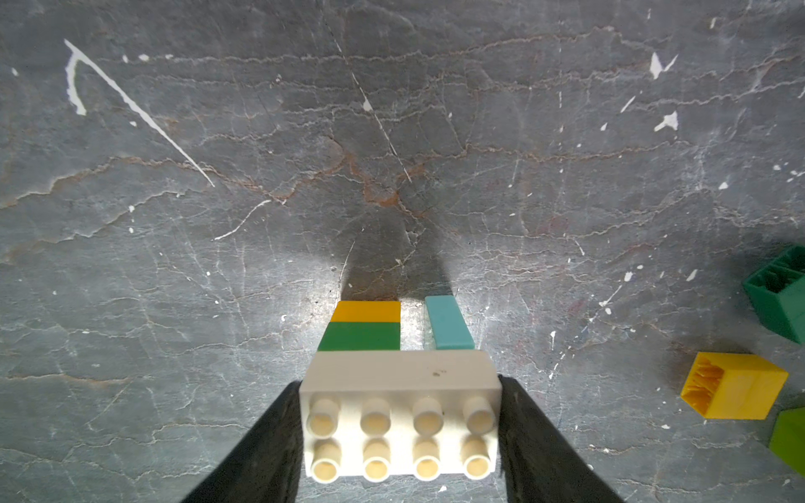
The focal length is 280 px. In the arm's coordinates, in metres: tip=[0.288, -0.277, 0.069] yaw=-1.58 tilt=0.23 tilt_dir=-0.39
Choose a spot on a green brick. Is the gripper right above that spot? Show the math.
Green brick: pixel (348, 336)
Going straight down, the gripper lands at: (402, 399)
Error right in the image ≈ -0.020 m
Error up in the image ≈ 0.009 m
Image right, in the arm's axes = (cos(yaw), sin(yaw)) = (cos(-1.58), sin(-1.58)) = (-0.009, -1.000)
Image up, in the arm's axes = (-sin(yaw), cos(yaw)) = (1.000, -0.009)
Move = error right × image right + error up × image up = -0.020 × (-0.009, -1.000) + 0.009 × (1.000, -0.009) = (0.009, 0.020) m
Target = tip + move = (0.288, -0.277) + (0.009, 0.020) = (0.297, -0.257) m
Distance to move = √(0.009² + 0.020²) = 0.022 m
Lined up (within 0.02 m)? 0.022 ≥ 0.02, so no
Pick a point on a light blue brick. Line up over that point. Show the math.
Light blue brick: pixel (451, 334)
Going straight down, the gripper lands at: (402, 399)
Error right in the image ≈ 0.022 m
Error up in the image ≈ 0.008 m
Image right, in the arm's axes = (cos(yaw), sin(yaw)) = (cos(-1.58), sin(-1.58)) = (-0.009, -1.000)
Image up, in the arm's axes = (-sin(yaw), cos(yaw)) = (1.000, -0.009)
Move = error right × image right + error up × image up = 0.022 × (-0.009, -1.000) + 0.008 × (1.000, -0.009) = (0.008, -0.022) m
Target = tip + move = (0.288, -0.277) + (0.008, -0.022) = (0.296, -0.299) m
Distance to move = √(0.008² + (-0.022)²) = 0.023 m
Lined up already (within 0.02 m)? 0.023 ≥ 0.02, so no
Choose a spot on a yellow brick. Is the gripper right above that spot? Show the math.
Yellow brick: pixel (381, 311)
Going straight down, the gripper lands at: (402, 399)
Error right in the image ≈ -0.006 m
Error up in the image ≈ 0.008 m
Image right, in the arm's axes = (cos(yaw), sin(yaw)) = (cos(-1.58), sin(-1.58)) = (-0.009, -1.000)
Image up, in the arm's axes = (-sin(yaw), cos(yaw)) = (1.000, -0.009)
Move = error right × image right + error up × image up = -0.006 × (-0.009, -1.000) + 0.008 × (1.000, -0.009) = (0.008, 0.006) m
Target = tip + move = (0.288, -0.277) + (0.008, 0.006) = (0.296, -0.271) m
Distance to move = √(0.008² + 0.006²) = 0.010 m
Lined up (within 0.02 m)? 0.010 < 0.02, so yes
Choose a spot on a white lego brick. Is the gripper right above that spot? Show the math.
White lego brick: pixel (384, 388)
Going straight down, the gripper lands at: (402, 399)
Error right in the image ≈ -0.006 m
Error up in the image ≈ 0.011 m
Image right, in the arm's axes = (cos(yaw), sin(yaw)) = (cos(-1.58), sin(-1.58)) = (-0.009, -1.000)
Image up, in the arm's axes = (-sin(yaw), cos(yaw)) = (1.000, -0.009)
Move = error right × image right + error up × image up = -0.006 × (-0.009, -1.000) + 0.011 × (1.000, -0.009) = (0.011, 0.006) m
Target = tip + move = (0.288, -0.277) + (0.011, 0.006) = (0.299, -0.271) m
Distance to move = √(0.011² + 0.006²) = 0.013 m
Lined up (within 0.02 m)? 0.013 < 0.02, so yes
